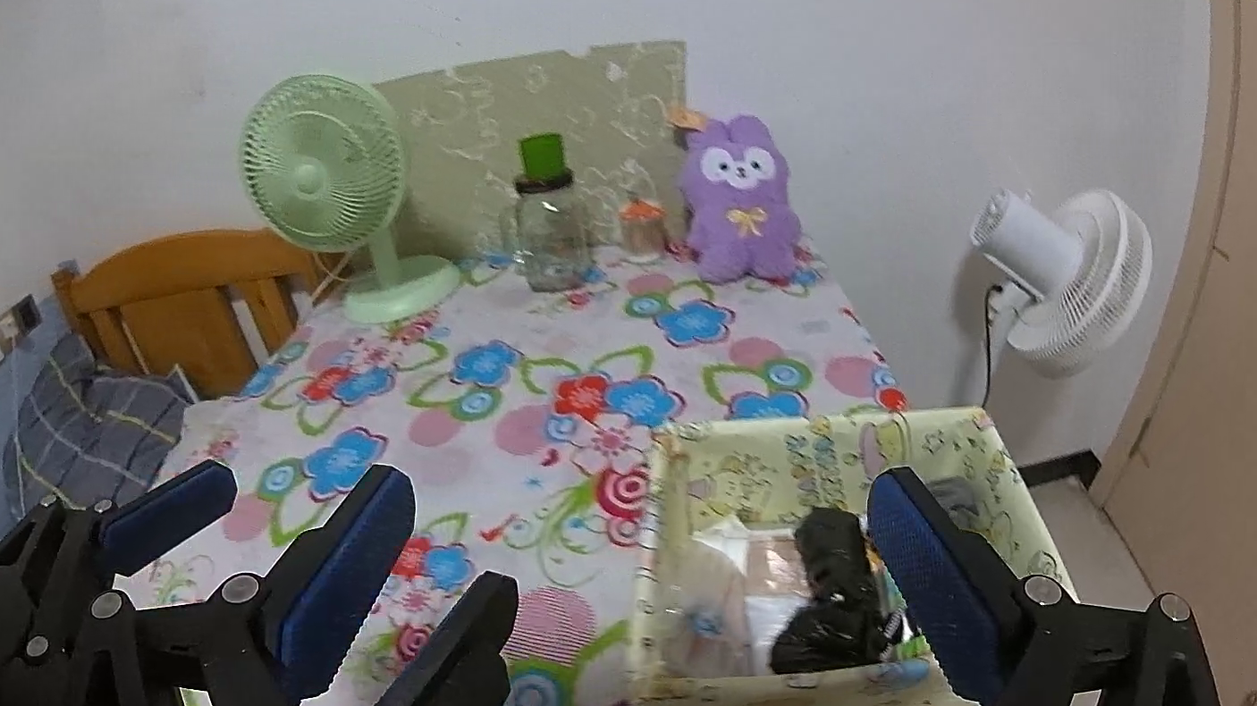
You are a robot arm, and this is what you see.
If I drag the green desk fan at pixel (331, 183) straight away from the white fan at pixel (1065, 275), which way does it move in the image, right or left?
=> Left.
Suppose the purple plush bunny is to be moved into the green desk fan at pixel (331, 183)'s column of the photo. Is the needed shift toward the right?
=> No.
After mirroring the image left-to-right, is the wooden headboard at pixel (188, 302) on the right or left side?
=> Right.
